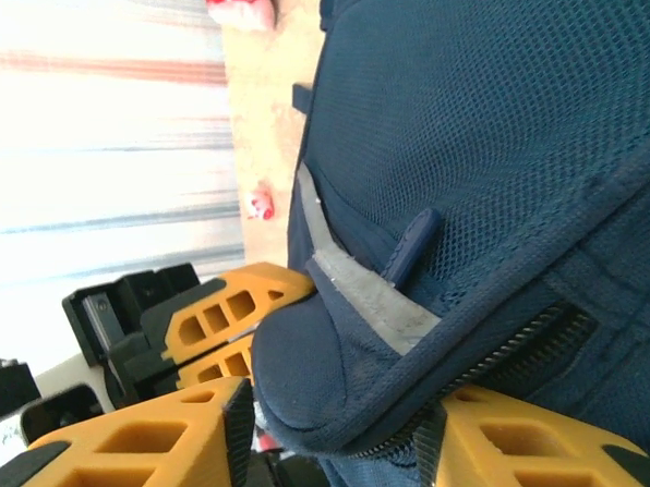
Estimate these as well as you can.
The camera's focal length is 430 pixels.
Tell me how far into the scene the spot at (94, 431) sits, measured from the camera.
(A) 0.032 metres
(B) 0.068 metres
(B)
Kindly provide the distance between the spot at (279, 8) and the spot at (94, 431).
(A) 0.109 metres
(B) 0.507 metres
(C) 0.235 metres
(B)
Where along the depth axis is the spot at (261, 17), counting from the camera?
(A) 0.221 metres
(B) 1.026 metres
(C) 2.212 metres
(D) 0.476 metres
(D)
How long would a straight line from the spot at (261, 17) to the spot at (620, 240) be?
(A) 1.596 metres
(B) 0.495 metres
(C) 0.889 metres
(B)
